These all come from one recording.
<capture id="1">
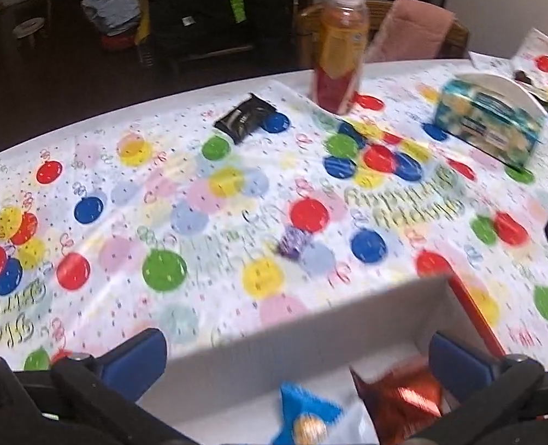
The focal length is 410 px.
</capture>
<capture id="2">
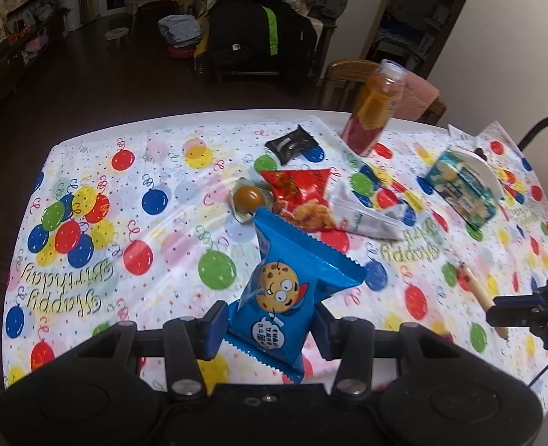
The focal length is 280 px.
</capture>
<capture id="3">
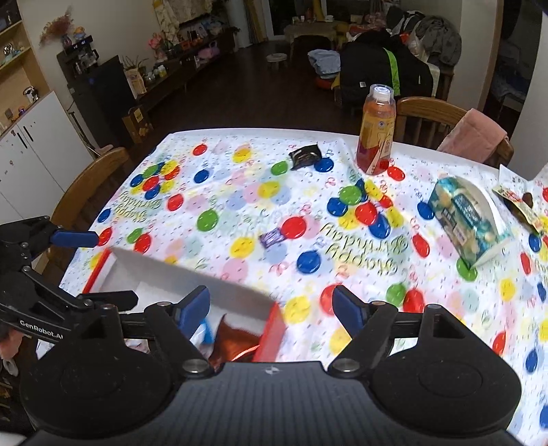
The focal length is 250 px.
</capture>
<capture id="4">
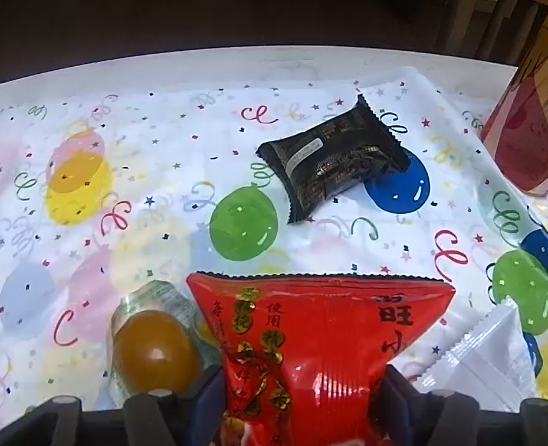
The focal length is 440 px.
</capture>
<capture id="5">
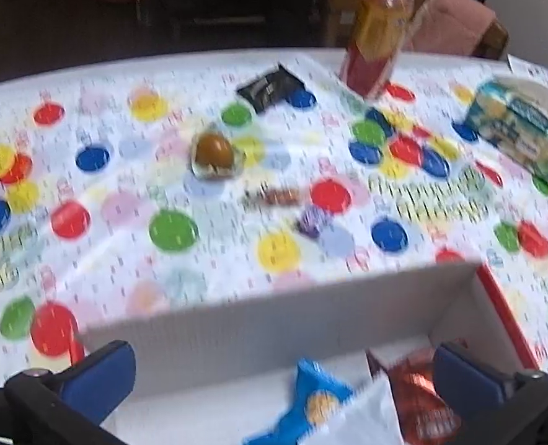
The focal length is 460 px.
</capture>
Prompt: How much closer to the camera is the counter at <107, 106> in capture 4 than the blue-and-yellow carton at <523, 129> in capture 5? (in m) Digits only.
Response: 0.257

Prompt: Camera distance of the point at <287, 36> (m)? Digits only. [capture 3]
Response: 2.740

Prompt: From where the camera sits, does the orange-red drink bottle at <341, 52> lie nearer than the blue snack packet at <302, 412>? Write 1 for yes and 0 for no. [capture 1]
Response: 0

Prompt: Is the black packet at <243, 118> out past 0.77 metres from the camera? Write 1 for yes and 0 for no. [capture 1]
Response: 0

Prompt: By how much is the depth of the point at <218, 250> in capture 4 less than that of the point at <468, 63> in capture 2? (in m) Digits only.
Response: 0.569

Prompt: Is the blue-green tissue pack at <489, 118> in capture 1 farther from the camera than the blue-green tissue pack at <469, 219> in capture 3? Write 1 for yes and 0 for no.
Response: 1

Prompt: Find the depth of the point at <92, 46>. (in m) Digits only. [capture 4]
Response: 1.446

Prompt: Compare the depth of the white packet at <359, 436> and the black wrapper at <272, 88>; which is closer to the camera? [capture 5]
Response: white packet

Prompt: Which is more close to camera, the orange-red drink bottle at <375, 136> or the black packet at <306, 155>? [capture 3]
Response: orange-red drink bottle

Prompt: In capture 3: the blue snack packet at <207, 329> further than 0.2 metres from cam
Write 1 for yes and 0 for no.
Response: 1

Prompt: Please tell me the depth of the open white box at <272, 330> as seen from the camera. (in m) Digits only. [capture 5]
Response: 0.297

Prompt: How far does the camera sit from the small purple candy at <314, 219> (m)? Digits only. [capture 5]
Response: 0.449

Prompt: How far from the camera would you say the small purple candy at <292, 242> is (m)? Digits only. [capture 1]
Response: 0.418

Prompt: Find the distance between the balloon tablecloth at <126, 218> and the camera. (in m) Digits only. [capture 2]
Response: 0.346

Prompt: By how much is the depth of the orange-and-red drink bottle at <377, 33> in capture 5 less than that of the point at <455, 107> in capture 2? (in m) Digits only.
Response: 0.396

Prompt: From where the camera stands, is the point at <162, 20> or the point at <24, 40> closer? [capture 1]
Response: point at <162, 20>

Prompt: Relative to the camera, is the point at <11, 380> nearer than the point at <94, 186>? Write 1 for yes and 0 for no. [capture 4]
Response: 1

